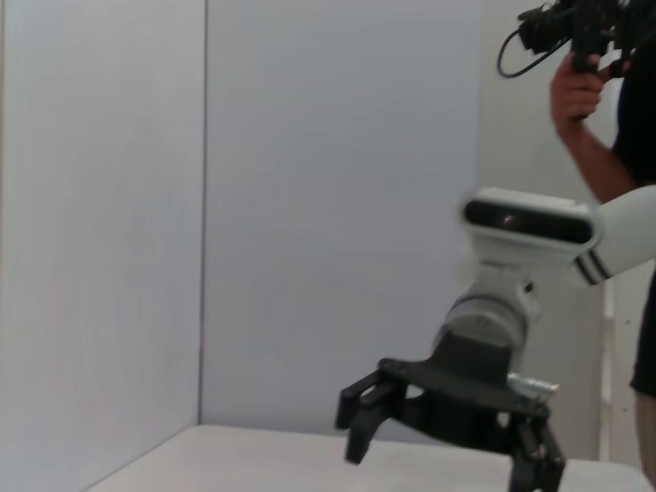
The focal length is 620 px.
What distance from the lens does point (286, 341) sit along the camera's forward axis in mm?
886

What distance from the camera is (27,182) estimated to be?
1.838 feet

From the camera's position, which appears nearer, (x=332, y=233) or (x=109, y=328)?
(x=109, y=328)

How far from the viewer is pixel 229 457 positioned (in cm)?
76.8

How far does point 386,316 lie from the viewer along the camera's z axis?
869 millimetres

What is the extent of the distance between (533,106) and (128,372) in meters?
1.175

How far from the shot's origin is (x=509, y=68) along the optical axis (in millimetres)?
1497

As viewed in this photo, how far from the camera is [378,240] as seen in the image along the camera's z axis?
86.8 cm

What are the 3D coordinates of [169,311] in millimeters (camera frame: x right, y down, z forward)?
(-195, 80, 804)

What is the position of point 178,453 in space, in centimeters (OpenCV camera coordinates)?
(-17.6, 25.3, 77.8)

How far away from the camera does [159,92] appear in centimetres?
76.9

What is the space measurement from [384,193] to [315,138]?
0.123 metres

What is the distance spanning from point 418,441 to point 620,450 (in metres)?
0.959

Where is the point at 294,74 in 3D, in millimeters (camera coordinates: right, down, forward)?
(-37, -243, 869)

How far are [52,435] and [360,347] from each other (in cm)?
41.5

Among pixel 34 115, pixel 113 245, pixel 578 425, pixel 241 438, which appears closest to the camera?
pixel 34 115

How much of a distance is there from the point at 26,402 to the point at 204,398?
0.355m

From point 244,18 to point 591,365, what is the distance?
3.828 feet

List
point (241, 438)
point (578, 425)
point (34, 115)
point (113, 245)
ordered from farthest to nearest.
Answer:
point (578, 425)
point (241, 438)
point (113, 245)
point (34, 115)

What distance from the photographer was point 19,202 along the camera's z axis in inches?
21.75

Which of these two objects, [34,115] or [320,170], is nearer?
[34,115]

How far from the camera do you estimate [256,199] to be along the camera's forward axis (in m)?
0.880
